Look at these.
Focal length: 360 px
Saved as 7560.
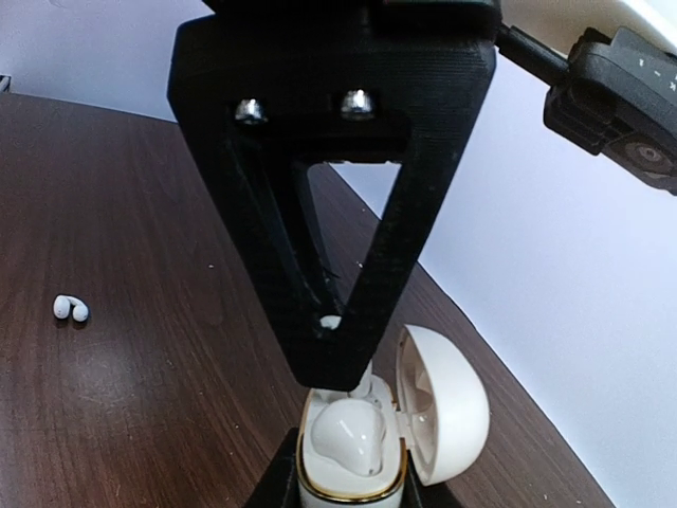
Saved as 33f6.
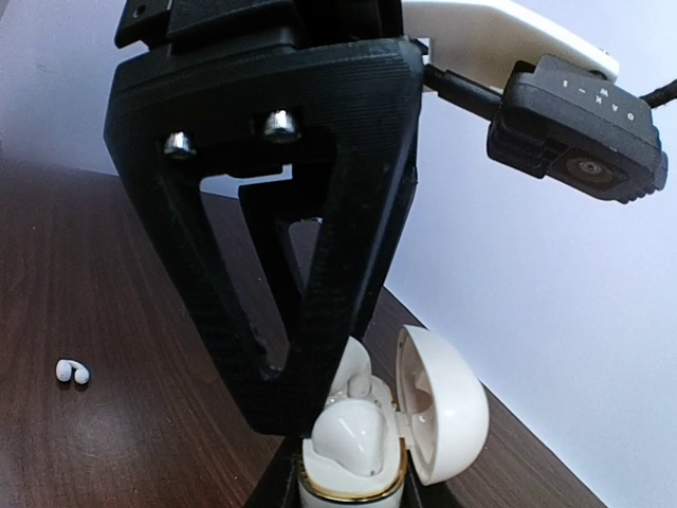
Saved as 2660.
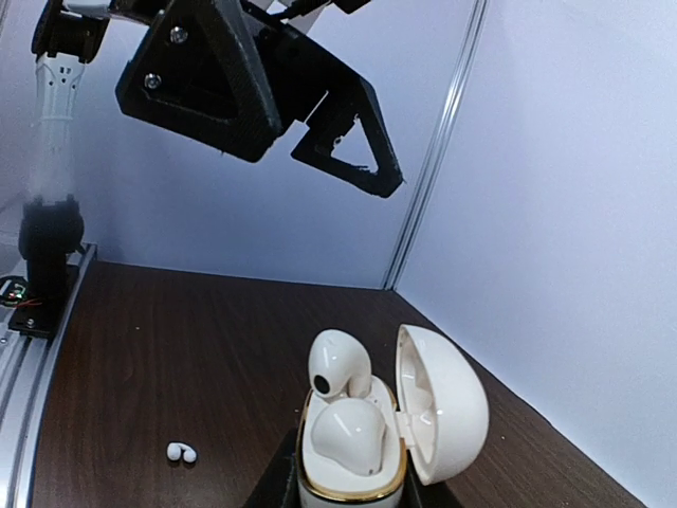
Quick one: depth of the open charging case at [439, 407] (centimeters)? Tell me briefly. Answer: Looks like 6.5 cm.
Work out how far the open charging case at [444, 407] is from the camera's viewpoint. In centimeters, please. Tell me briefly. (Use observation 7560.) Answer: 7.0 cm.
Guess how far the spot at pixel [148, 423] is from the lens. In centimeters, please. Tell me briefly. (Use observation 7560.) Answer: 19.4 cm, roughly.
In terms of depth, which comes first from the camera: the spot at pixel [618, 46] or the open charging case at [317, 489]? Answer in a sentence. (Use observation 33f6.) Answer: The open charging case at [317, 489] is closer to the camera.
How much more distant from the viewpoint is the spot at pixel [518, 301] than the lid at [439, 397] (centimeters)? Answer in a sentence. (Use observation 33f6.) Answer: It's 48.2 cm farther away.
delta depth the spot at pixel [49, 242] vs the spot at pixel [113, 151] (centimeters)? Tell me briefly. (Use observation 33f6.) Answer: Around 25.2 cm, I think.
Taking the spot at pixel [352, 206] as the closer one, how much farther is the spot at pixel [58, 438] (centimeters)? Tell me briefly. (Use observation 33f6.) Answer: Around 11.0 cm, I think.
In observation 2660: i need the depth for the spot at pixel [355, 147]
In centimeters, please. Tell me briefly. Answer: 77.4 cm.
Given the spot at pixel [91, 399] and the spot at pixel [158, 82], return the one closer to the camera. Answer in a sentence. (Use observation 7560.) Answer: The spot at pixel [91, 399] is the nearer one.
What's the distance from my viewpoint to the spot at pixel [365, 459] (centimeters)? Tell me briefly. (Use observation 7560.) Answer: Roughly 6.6 cm from the viewpoint.
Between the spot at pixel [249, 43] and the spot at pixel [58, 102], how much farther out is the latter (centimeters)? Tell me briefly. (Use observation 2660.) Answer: 21.3 cm.
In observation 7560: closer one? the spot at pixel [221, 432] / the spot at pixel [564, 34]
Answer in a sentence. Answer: That would be the spot at pixel [564, 34].
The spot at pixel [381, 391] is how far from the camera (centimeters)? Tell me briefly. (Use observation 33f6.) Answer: Looks like 9.0 cm.
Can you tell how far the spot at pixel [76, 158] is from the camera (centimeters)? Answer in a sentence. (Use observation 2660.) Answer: It's about 51.1 cm away.
